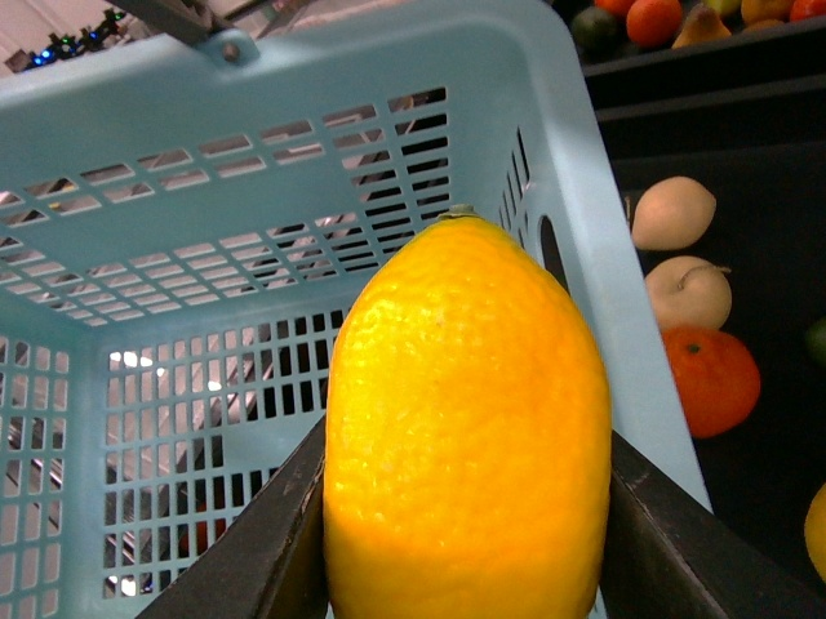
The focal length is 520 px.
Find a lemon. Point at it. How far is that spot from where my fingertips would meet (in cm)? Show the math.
Where the fingertips would meet: at (453, 431), depth ~ 10.0 cm
Lemon: at (465, 387), depth ~ 7.1 cm
Ahead = object depth - fingertip depth = 7.1 - 10.0 = -2.9 cm
Right of the fingertips ~ -0.1 cm
Down from the fingertips ~ -1.3 cm
Distance = sqrt(ahead**2 + right**2 + down**2) = sqrt((-2.9)**2 + (-0.1)**2 + (-1.3)**2) = 3.2 cm
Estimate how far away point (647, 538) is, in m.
0.068
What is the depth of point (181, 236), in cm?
27.8
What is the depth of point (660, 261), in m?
0.578
